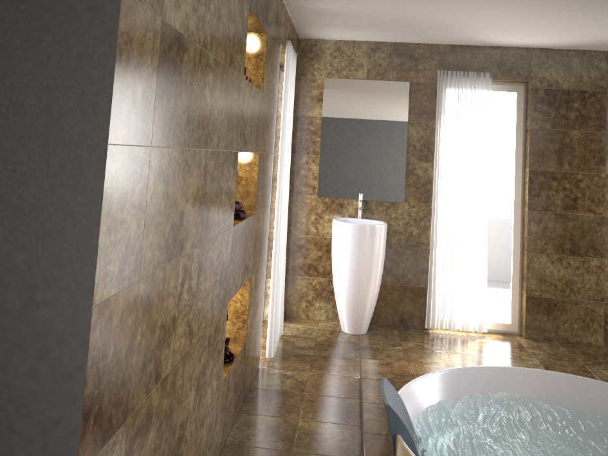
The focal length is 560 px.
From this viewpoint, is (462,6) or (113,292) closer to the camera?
(113,292)

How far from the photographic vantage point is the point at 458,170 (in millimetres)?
4867

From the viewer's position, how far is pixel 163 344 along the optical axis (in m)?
1.83

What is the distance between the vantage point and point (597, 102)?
15.5 ft

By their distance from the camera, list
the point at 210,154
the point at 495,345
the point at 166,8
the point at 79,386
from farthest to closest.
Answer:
1. the point at 495,345
2. the point at 210,154
3. the point at 166,8
4. the point at 79,386

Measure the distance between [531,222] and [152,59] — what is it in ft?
13.9

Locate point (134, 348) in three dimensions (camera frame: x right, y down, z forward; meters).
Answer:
(-0.45, 0.31, 1.58)

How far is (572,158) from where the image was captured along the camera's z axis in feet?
15.8

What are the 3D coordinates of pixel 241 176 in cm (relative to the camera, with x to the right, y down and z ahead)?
(-37, -30, 327)

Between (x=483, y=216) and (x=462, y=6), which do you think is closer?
(x=462, y=6)

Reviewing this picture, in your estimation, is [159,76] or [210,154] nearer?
[159,76]

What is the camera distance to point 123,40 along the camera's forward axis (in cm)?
124

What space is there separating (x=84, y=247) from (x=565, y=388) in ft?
10.7

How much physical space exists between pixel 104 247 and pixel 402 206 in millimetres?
3924

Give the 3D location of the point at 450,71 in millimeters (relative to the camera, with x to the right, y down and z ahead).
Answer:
(1297, -1367, 4762)

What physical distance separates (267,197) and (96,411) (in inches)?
96.5

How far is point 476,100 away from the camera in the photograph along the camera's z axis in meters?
4.81

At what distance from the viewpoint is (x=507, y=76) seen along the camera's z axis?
4763mm

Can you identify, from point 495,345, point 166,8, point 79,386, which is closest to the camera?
point 79,386

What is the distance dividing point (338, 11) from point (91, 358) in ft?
10.6

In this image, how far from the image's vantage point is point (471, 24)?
158 inches

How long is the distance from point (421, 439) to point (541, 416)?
803 millimetres

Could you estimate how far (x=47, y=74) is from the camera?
123 centimetres
